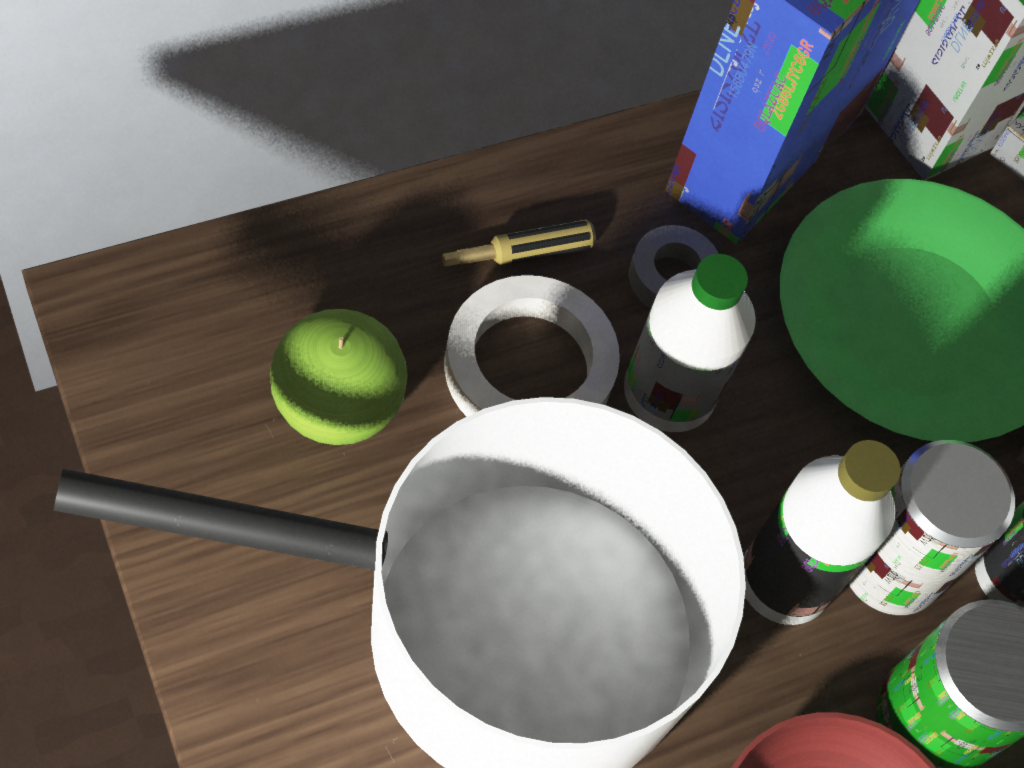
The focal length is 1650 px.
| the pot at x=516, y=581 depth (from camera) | 99 cm. |
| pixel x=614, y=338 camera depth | 106 cm. |
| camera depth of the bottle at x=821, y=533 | 90 cm. |
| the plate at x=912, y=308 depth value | 112 cm. |
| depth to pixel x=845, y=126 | 117 cm. |
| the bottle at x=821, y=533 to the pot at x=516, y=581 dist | 19 cm. |
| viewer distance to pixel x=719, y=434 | 106 cm. |
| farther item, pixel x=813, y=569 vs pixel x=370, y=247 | Pixel x=370, y=247. |
